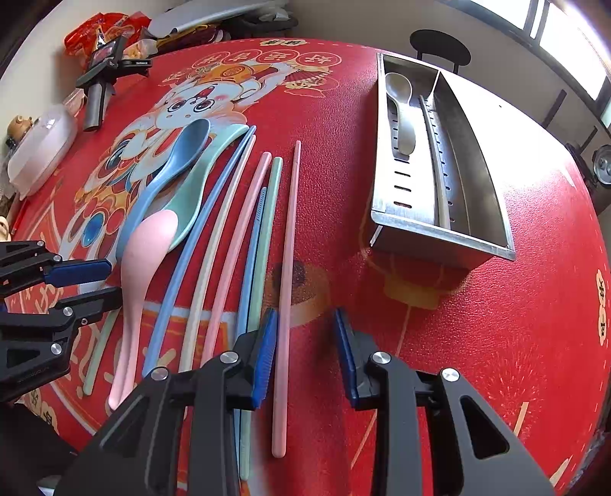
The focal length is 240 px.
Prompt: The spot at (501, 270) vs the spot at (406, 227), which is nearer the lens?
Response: The spot at (406, 227).

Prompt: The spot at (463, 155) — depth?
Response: Approx. 16.5 cm.

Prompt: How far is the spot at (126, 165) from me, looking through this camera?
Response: Approx. 19.7 cm.

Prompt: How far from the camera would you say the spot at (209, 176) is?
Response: Approx. 17.7 cm.

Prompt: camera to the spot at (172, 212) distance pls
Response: Approx. 14.1 cm.

